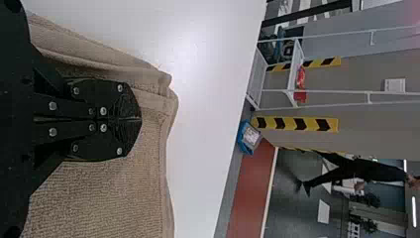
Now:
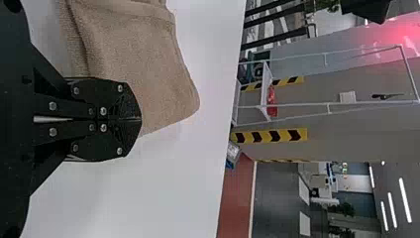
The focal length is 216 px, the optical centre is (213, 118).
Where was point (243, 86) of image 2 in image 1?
[269, 67]
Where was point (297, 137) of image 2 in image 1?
[326, 127]
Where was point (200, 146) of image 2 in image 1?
[187, 165]
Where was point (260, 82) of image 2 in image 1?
[289, 63]
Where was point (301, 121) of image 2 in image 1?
[333, 110]
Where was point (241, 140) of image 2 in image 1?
[262, 125]
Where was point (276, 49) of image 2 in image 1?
[312, 24]
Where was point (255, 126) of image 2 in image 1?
[279, 111]
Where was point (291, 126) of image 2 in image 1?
[320, 115]
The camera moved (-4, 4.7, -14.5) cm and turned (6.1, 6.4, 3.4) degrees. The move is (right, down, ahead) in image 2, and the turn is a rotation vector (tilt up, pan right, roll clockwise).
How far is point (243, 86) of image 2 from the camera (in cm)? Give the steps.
Same point in image 1: (269, 67)
Lens distortion: small
Without the rotation = (269, 67) rotated by (-6.1, -6.4, -3.4) degrees = (241, 89)
Disparity in y = 89 − 86 = 3 px, too small to triangulate
Depth by eye ≈ 258.5 cm
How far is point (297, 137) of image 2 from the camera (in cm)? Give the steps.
Same point in image 1: (326, 127)
Lens distortion: small
Without the rotation = (326, 127) rotated by (-6.1, -6.4, -3.4) degrees = (299, 143)
Disparity in y = 143 − 137 = 6 px, too small to triangulate
Depth by eye ≈ 204.7 cm
